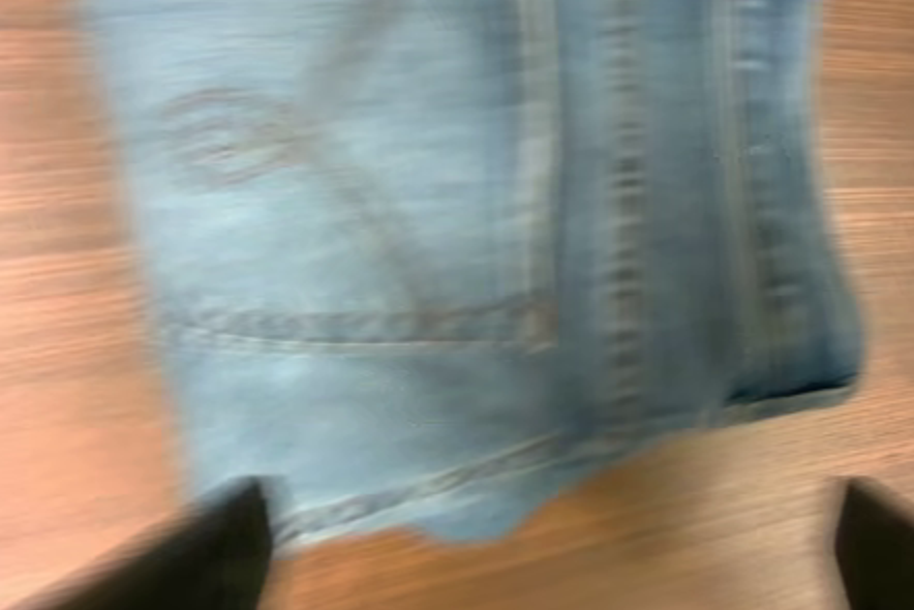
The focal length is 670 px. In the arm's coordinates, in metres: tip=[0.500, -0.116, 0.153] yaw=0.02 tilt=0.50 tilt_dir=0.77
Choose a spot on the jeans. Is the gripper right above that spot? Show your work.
Jeans: at (460, 98)
Going straight down, the gripper lands at: (394, 313)
Error right in the image: about 0.026 m
Error up in the image: about 0.078 m
Image right, in the arm's axes = (cos(yaw), sin(yaw)) = (cos(0.02), sin(0.02)) = (1.000, 0.020)
Image up, in the arm's axes = (-sin(yaw), cos(yaw)) = (-0.020, 1.000)
Move = error right * image right + error up * image up = 0.026 * (1.000, 0.020) + 0.078 * (-0.020, 1.000) = (0.024, 0.079) m
Target = tip + move = (0.500, -0.116) + (0.024, 0.079) = (0.524, -0.037) m
Distance to move = sqrt(0.024^2 + 0.079^2) = 0.083 m
Lined up (within 0.02 m)? 0.083 >= 0.02, so no
